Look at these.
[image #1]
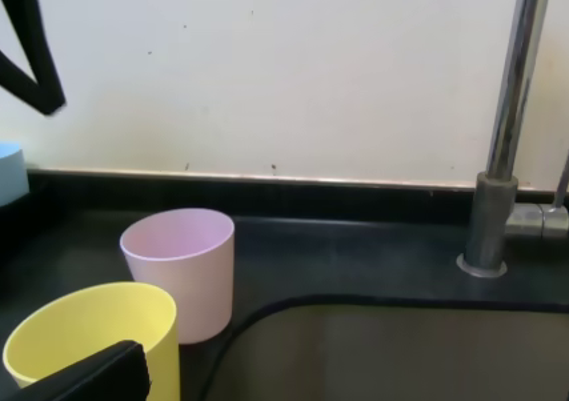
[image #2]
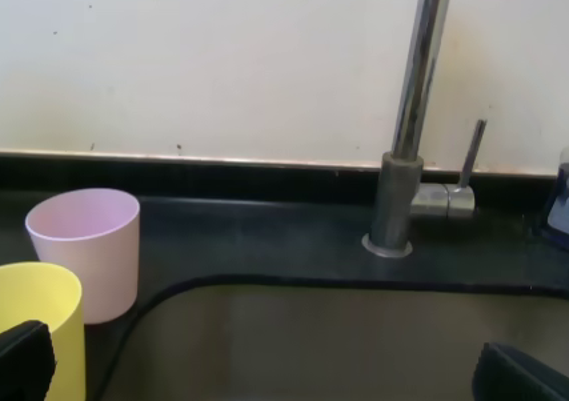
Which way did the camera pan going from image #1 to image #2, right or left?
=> right
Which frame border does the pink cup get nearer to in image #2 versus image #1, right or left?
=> left
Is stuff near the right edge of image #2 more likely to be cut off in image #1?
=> yes
